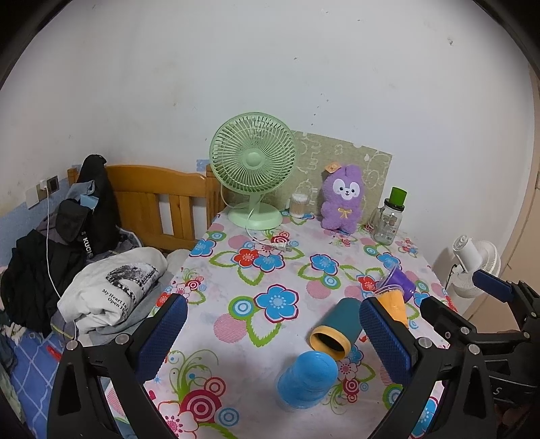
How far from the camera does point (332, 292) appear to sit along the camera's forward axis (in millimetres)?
413

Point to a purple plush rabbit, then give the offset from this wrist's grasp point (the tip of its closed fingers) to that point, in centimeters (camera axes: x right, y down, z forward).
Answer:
(341,199), offset (21.5, -14.8, 48.4)

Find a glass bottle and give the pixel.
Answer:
[388, 221]

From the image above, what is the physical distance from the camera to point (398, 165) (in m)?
0.62

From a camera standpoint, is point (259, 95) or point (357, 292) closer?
point (357, 292)

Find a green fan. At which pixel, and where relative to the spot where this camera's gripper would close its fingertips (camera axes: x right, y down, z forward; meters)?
(253, 169), offset (-0.045, -0.192, 0.345)

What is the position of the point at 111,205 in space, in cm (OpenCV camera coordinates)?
(-68.8, -12.7, 68.5)

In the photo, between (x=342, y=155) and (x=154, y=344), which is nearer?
(x=154, y=344)

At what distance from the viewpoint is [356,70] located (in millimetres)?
475

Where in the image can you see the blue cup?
(305,380)

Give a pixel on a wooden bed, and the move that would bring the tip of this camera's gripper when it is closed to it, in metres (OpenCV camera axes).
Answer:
[158, 202], offset (-0.475, -0.172, 0.638)

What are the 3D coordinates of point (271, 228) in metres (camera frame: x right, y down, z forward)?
(-0.003, -0.020, 0.621)

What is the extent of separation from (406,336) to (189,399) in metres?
0.28

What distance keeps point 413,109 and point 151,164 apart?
1013 millimetres

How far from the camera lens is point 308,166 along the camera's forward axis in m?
0.67

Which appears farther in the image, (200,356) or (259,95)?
(259,95)

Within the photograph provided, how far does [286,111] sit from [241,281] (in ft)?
1.74

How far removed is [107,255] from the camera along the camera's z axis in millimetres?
653

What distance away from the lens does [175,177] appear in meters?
0.68

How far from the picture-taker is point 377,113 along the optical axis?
0.54m

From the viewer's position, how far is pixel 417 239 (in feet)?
2.45

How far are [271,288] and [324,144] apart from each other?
1.621ft
